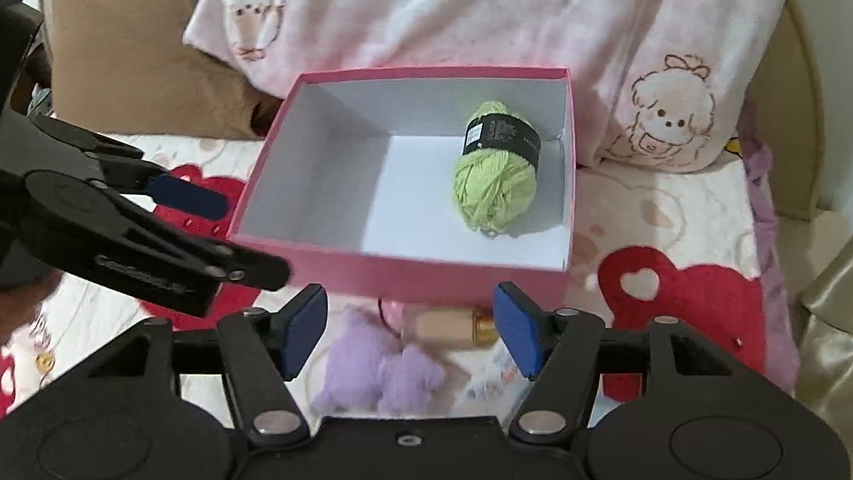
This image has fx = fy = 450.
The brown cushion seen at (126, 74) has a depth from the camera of 0.604 meters.
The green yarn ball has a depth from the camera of 0.384 meters.
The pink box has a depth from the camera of 0.506 meters.
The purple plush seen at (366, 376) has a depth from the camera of 0.345 meters.
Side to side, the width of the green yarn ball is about 0.073 meters.
